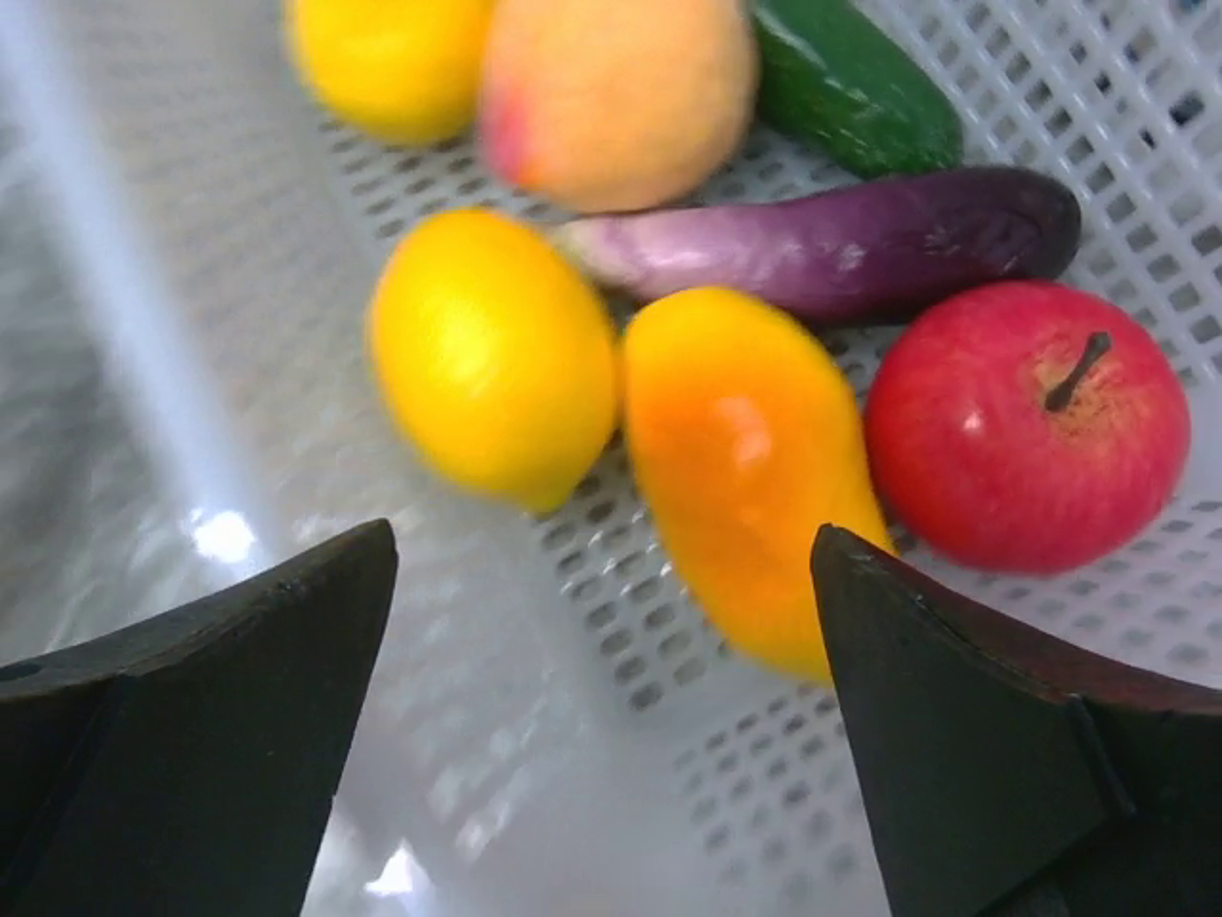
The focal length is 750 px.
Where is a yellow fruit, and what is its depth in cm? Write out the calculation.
Location: (493, 354)
Edge pixels: (392, 257), (595, 459)
Apparent size = sqrt((595 - 392)**2 + (459 - 257)**2) = 286 px
Actual size ~ 7.9 cm
Depth = focal length * actual size / apparent size = 750 * 7.9 / 286 = 20.7 cm
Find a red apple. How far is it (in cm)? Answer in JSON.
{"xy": [1032, 421], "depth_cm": 17.9}
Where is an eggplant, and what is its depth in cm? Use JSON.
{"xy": [841, 249], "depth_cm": 21.1}
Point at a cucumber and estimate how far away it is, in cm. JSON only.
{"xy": [850, 86], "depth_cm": 22.4}
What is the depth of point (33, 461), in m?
0.255
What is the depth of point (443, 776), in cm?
23.5
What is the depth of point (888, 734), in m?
0.106
